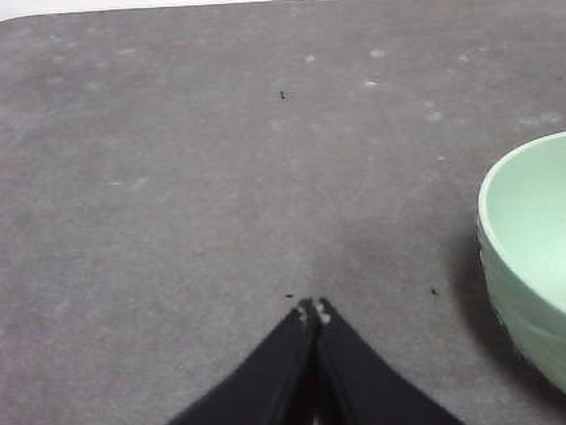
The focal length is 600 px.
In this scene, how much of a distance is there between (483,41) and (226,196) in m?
0.352

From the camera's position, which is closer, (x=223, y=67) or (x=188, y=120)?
(x=188, y=120)

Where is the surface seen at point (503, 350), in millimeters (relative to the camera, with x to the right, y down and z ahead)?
(100, 63, 271)

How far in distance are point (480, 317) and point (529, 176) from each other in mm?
72

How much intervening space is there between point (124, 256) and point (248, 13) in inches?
18.22

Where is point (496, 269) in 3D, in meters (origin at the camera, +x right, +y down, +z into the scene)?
(0.079, 0.021, 0.219)

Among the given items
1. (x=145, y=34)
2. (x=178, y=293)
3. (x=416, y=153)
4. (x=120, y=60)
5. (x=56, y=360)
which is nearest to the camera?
(x=56, y=360)

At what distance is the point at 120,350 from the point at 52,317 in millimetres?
48

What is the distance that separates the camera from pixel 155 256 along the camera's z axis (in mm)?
347

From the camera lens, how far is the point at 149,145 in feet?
1.501

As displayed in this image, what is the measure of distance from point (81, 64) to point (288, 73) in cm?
21.6

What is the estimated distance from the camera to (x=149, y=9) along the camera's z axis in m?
0.760

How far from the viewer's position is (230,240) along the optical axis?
353 millimetres

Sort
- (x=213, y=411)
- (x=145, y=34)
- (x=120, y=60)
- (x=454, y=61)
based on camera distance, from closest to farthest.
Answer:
(x=213, y=411) < (x=454, y=61) < (x=120, y=60) < (x=145, y=34)

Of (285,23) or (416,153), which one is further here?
(285,23)

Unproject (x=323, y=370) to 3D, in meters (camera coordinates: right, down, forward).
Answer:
(0.007, 0.027, 0.105)

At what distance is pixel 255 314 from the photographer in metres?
0.302

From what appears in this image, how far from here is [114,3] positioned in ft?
2.498

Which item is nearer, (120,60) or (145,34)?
(120,60)

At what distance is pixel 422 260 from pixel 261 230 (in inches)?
3.81

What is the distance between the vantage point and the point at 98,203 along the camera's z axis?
1.299 feet

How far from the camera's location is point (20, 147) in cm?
47.1

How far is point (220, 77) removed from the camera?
22.13 inches
